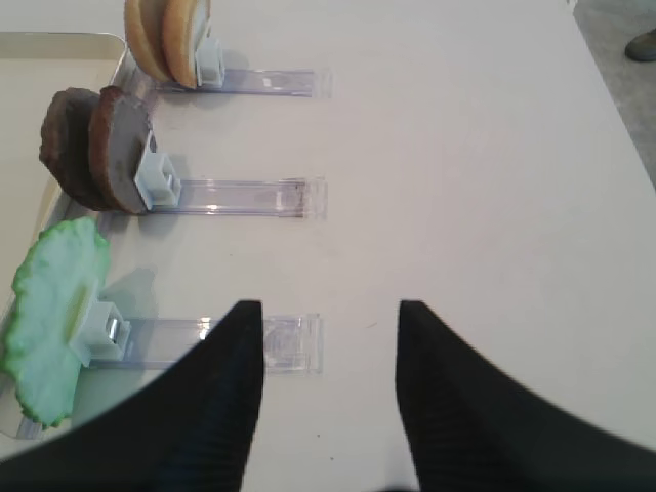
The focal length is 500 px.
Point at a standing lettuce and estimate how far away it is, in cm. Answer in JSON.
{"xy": [51, 309], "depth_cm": 25.1}
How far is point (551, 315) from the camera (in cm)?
33.4
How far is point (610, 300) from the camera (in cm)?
34.3
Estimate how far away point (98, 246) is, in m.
0.294
